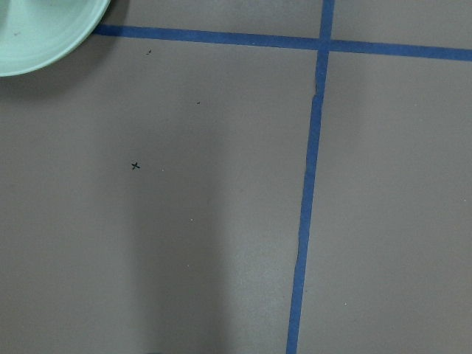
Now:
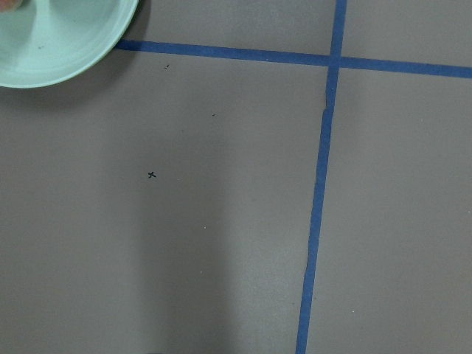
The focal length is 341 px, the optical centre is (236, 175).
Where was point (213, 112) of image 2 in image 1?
[198, 100]
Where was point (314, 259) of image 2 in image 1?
[305, 251]
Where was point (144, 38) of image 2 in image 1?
[125, 23]
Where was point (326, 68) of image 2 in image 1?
[315, 51]
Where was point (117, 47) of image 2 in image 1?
[97, 32]
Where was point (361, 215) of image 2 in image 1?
[353, 205]
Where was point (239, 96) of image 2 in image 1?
[225, 83]
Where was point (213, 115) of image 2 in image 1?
[198, 103]
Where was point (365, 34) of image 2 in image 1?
[356, 15]
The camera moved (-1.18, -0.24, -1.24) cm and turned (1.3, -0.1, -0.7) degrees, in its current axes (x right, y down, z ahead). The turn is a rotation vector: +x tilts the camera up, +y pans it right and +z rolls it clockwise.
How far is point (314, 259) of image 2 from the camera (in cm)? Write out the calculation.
In image 1: (305, 251)
Lens distortion: small
Corrected for the turn = (305, 251) rotated by (-1.3, 0.1, 0.7) degrees = (305, 260)
Parallax in x = 305 - 314 = -9 px, too small to triangulate
Depth by eye ≈ 33.8 cm
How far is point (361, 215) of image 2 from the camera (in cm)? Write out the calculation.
In image 1: (353, 205)
Lens distortion: small
Corrected for the turn = (353, 205) rotated by (-1.3, 0.1, 0.7) degrees = (354, 214)
Parallax in x = 354 - 361 = -7 px, too small to triangulate
Depth by eye ≈ 33.2 cm
